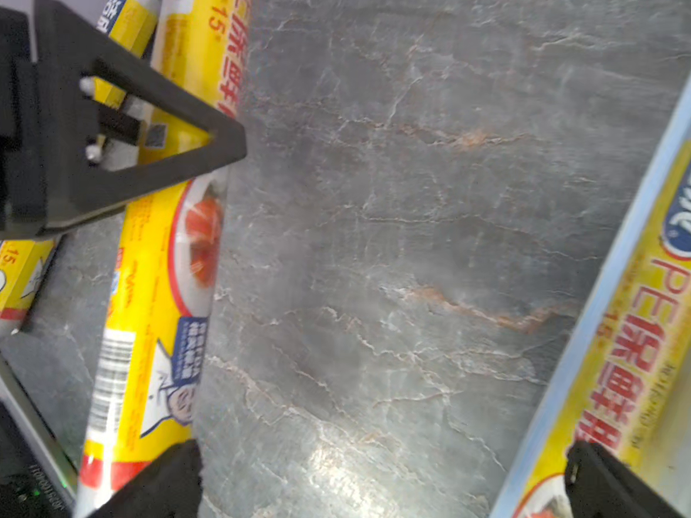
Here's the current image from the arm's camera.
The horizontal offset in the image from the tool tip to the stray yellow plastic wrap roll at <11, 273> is 29 centimetres to the left.
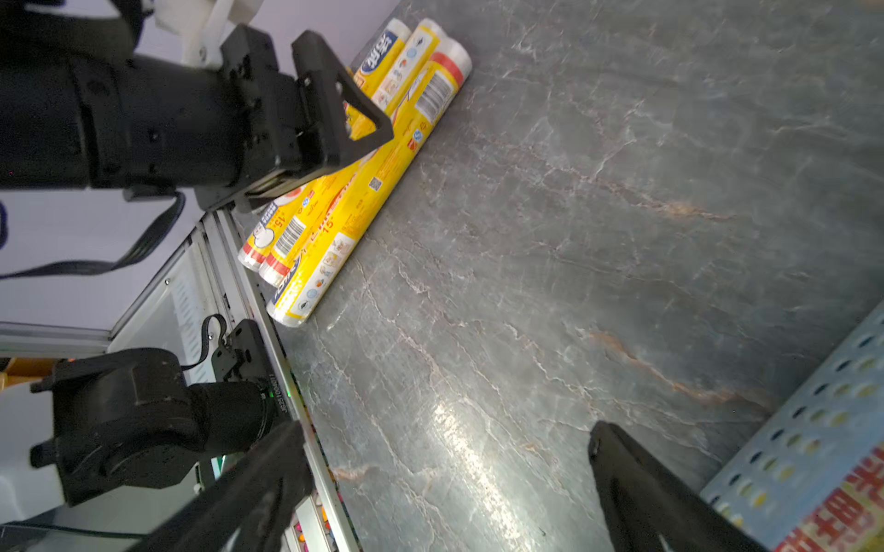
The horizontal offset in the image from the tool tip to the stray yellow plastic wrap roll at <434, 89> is 1 centimetre to the left.
